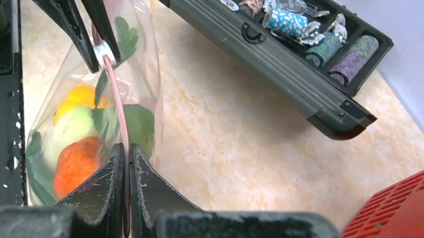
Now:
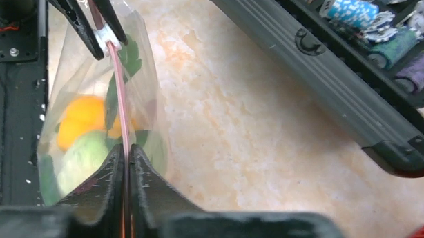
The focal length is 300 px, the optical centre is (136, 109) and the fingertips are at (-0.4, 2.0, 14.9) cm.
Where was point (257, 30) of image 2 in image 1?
[210, 28]
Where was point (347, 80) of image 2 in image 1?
[286, 60]
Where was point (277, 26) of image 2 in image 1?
[226, 23]
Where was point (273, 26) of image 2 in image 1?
[223, 23]
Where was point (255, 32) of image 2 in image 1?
[208, 30]
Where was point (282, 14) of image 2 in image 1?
[230, 15]
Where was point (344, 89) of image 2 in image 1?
[285, 68]
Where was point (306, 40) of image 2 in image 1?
[250, 31]
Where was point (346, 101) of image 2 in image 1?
[287, 78]
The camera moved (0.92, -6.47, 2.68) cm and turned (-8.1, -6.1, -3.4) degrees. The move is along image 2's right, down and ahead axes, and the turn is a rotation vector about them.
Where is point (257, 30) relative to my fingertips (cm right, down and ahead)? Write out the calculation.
Same point in image 1: (210, 28)
Lens distortion: small
Corrected for the turn = (210, 28) rotated by (8.1, 6.1, 3.4) degrees = (256, -17)
Shift in y = -17 − 30 = -47 px
Pixels from centre = -17 − 109 = -126 px
Depth = (focal length × move down − pixels from centre × move ahead) / shift = (300 × (-6.47) − (-126) × 2.68) / (-47) = (-1941 − (-337.68)) / (-47) = -1603.32 / (-47) = 34.1 cm
Right of the camera ≈ 13.9 cm
Down from the camera ≈ -9.0 cm
From the fingertips = (right, down, depth) − fingertips = (13.9, -9.0, 34.1) − (-0.4, 2.0, 14.9) = (14.3, -11.0, 19.2) cm
Would closing now pinch that exact spot? no
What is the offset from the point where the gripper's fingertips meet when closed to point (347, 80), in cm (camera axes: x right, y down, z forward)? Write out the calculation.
Same point in image 1: (286, 60)
Lens distortion: small
Corrected for the turn = (286, 60) rotated by (8.1, 6.1, 3.4) degrees = (339, 21)
Shift in y = 21 − 80 = -59 px
Pixels from centre = 21 − 109 = -88 px
Depth = (focal length × move down − pixels from centre × move ahead) / shift = (300 × (-6.47) − (-88) × 2.68) / (-59) = (-1941 − (-235.84)) / (-59) = -1705.16 / (-59) = 28.9 cm
Right of the camera ≈ 20.6 cm
Down from the camera ≈ -2.8 cm
From the fingertips = (right, down, depth) − fingertips = (20.6, -2.8, 28.9) − (-0.4, 2.0, 14.9) = (21.0, -4.8, 14.0) cm
Would closing now pinch that exact spot? no
